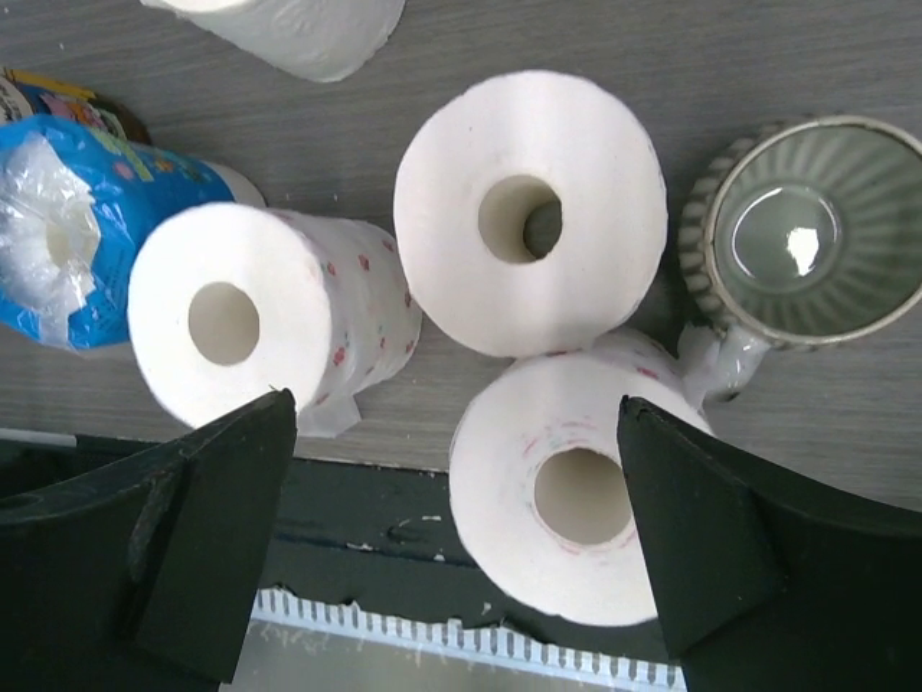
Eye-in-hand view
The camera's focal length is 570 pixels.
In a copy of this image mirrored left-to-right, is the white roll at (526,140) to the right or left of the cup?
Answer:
Right.
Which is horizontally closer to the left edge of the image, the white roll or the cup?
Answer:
The white roll.
